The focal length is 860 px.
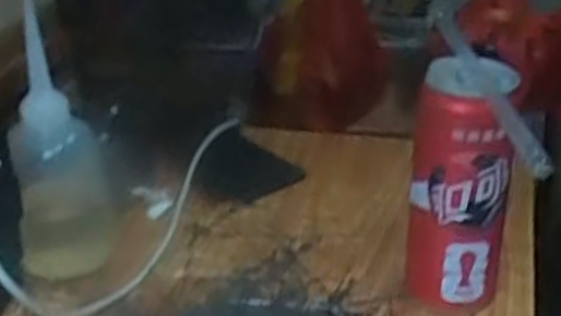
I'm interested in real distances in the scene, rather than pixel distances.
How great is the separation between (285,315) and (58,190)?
0.17m

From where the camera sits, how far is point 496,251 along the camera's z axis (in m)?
0.50

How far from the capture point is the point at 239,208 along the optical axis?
0.65 metres

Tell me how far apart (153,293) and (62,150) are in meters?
0.11

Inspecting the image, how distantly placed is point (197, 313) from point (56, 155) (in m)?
0.14

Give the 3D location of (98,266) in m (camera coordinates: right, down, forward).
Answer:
(-0.122, 0.073, 0.581)

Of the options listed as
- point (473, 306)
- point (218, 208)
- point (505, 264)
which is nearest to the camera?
point (473, 306)

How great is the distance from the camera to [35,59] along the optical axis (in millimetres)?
539

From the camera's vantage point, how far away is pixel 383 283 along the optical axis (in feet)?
1.81

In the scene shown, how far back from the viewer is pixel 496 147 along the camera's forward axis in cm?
46.4

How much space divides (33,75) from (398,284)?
26.6cm

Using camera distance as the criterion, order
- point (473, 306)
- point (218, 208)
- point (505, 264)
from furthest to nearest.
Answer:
point (218, 208) → point (505, 264) → point (473, 306)

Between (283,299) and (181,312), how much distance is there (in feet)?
0.21

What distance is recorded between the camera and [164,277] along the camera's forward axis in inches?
22.39

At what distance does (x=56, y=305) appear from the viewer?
22.07 inches

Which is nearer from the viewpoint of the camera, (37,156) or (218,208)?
(37,156)

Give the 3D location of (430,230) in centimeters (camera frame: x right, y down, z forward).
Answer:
(9.1, 4.4, 52.1)

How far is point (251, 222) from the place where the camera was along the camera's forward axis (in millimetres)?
624

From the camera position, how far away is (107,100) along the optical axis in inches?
81.27

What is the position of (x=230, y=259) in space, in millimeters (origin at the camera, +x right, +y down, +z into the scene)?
(-33, 69, 581)

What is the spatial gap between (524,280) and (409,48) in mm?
1793

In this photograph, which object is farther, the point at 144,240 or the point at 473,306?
the point at 144,240

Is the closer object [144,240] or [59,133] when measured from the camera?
[59,133]
